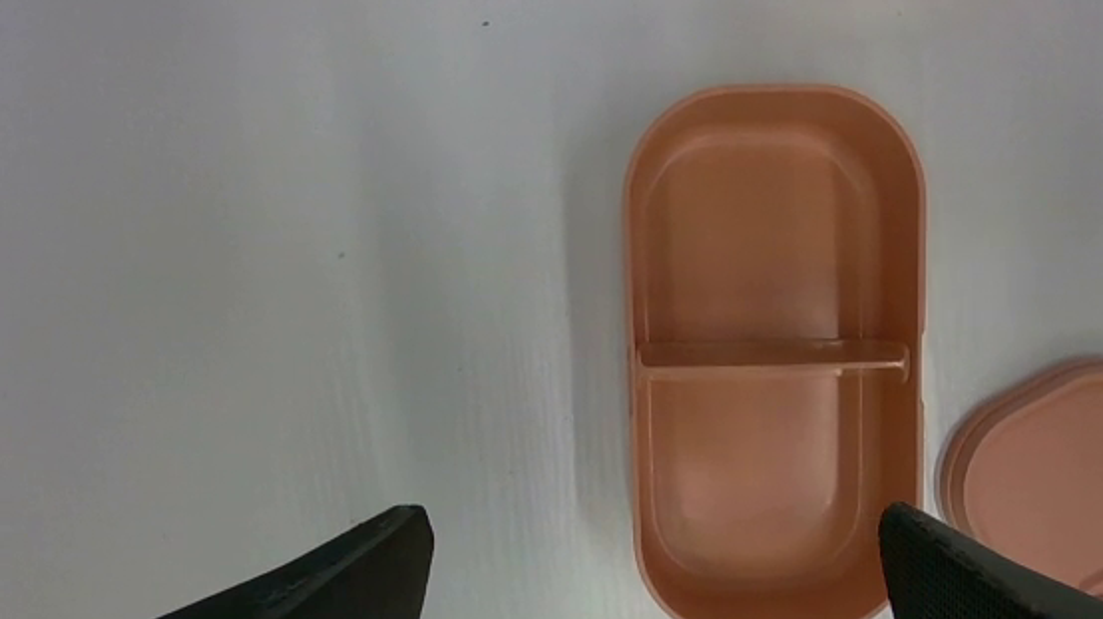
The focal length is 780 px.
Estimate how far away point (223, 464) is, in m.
0.30
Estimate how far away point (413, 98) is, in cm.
28.5
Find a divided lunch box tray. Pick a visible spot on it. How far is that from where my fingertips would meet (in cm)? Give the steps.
Where the fingertips would meet: pixel (648, 523), depth: about 14.9 cm
Divided lunch box tray: pixel (773, 198), depth: about 29.3 cm
Forward = object depth - fingertip depth = 29.3 - 14.9 = 14.4 cm
Right of the fingertips: about 4.8 cm
Down from the fingertips: about -10.4 cm
Straight-line distance = sqrt(forward^2 + right^2 + down^2) = sqrt(14.4^2 + 4.8^2 + (-10.4)^2) = 18.4 cm
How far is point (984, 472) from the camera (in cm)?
30.9
